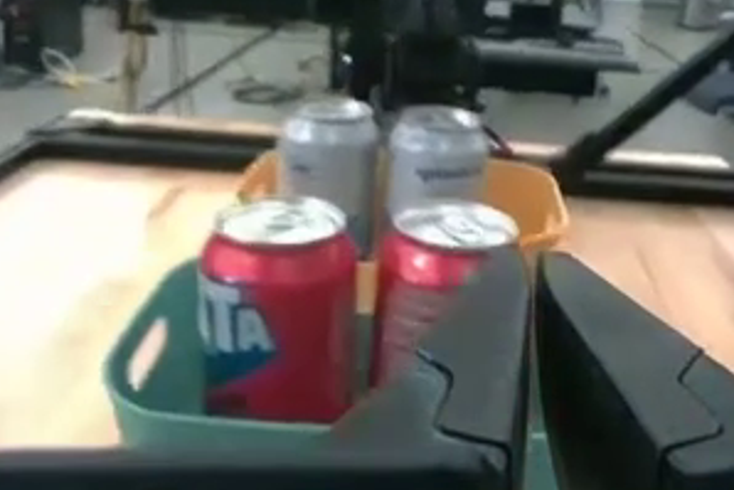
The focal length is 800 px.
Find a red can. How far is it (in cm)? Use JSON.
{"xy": [274, 281], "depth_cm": 30.5}
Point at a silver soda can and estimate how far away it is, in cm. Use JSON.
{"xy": [331, 139], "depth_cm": 49.5}
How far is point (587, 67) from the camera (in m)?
1.24
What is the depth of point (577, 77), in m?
1.24
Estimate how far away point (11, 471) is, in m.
0.04
